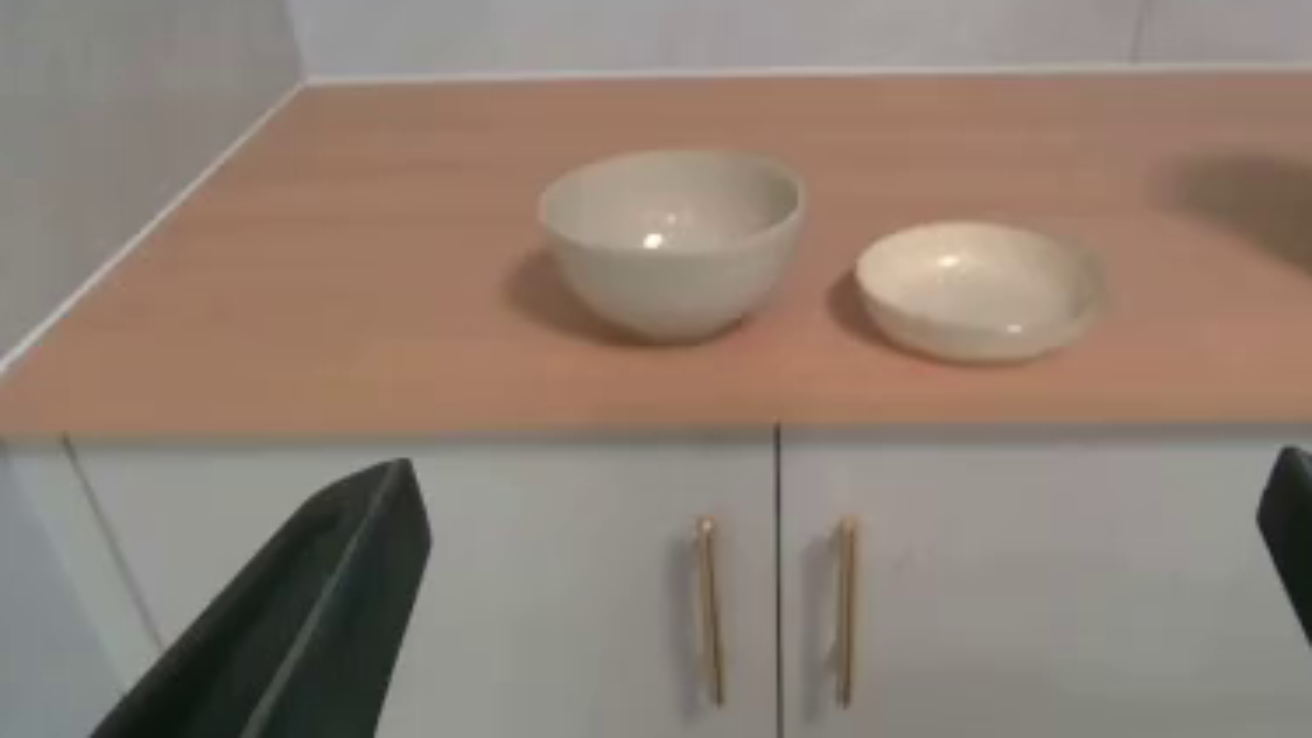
How wide does the hand have to open to take the bowl at [673, 267]? Use a full sentence. Answer: The bowl at [673, 267] has a width of 11.9cm.
Checking: how far is the bowl at [673, 267] from my camera right now? Use a full sentence. Answer: Relative to the camera, the bowl at [673, 267] sits at a depth of 56.1cm.
